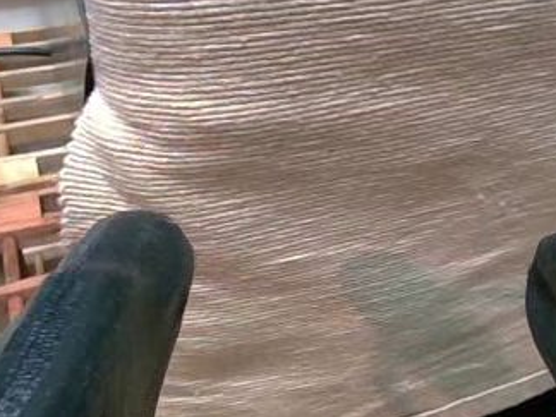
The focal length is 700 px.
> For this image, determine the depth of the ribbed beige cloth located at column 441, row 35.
Roughly 15.9 cm from the viewpoint.
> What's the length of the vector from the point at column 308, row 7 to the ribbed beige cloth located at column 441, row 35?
~3.5 cm
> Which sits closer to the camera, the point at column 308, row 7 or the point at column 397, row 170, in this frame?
The closer one is the point at column 308, row 7.
